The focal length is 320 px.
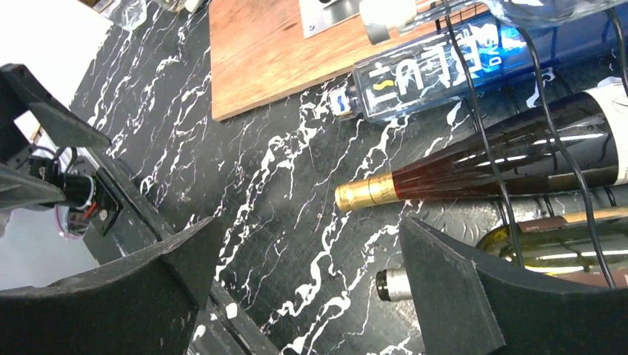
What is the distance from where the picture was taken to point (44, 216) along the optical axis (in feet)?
2.27

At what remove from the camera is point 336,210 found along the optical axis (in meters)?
0.38

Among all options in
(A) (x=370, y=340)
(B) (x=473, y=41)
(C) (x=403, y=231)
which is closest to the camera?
(C) (x=403, y=231)

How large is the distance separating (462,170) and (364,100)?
109 millimetres

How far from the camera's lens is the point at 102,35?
0.72m

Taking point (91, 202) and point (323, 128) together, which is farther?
point (91, 202)

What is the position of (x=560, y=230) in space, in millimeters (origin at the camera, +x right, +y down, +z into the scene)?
(174, 35, 225)

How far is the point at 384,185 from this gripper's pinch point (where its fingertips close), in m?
0.17

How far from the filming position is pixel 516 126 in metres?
0.26

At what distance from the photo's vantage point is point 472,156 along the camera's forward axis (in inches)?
10.63

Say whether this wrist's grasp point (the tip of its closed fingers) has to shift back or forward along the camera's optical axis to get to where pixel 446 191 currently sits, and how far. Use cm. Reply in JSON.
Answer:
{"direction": "forward", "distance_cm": 13.6}

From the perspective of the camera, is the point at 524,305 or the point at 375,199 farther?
the point at 375,199

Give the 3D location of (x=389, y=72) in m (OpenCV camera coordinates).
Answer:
(0.069, -0.100, 0.295)

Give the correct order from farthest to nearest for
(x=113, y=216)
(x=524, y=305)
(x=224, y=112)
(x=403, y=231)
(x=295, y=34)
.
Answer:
(x=113, y=216) → (x=224, y=112) → (x=295, y=34) → (x=403, y=231) → (x=524, y=305)

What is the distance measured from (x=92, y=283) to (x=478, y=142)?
0.920ft

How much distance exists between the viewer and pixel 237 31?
497 millimetres

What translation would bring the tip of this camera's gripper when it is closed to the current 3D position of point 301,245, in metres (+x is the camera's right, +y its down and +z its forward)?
(-0.015, 0.060, 0.247)

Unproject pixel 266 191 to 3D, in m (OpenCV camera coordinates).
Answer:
(-0.065, 0.015, 0.434)

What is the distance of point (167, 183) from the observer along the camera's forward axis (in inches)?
20.82

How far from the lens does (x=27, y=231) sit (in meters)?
0.72

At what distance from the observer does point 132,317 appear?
0.248 ft

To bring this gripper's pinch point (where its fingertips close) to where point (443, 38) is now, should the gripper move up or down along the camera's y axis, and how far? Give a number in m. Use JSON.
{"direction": "up", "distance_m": 0.143}

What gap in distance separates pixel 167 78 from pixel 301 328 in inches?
19.01

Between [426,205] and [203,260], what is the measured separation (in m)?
0.27

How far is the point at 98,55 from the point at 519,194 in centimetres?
84.4

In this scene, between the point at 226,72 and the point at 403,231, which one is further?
the point at 226,72

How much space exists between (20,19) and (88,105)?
0.643 feet
